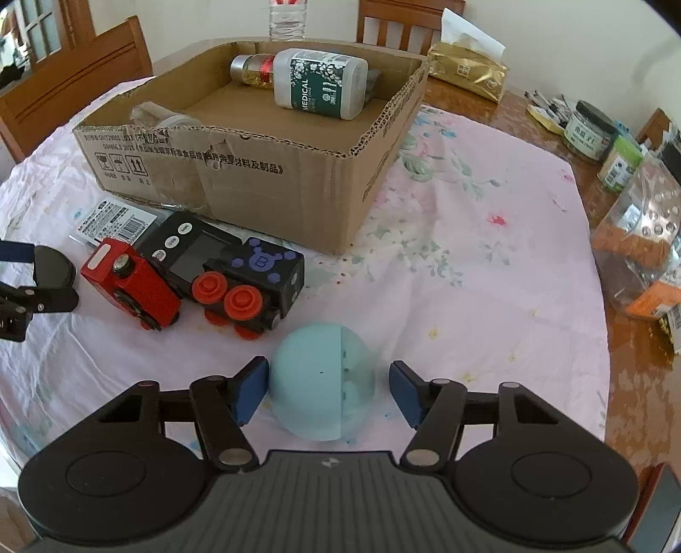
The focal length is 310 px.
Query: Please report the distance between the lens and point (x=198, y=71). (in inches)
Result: around 11.0 inches
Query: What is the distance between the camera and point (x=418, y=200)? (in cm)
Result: around 23.5 centimeters
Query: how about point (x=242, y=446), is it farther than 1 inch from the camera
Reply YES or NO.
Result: YES
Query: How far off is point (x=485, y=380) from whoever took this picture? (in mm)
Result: around 161 millimeters
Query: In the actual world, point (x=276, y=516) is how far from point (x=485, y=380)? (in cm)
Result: around 15.5 centimeters
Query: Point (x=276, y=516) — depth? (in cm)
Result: around 4.1 centimeters
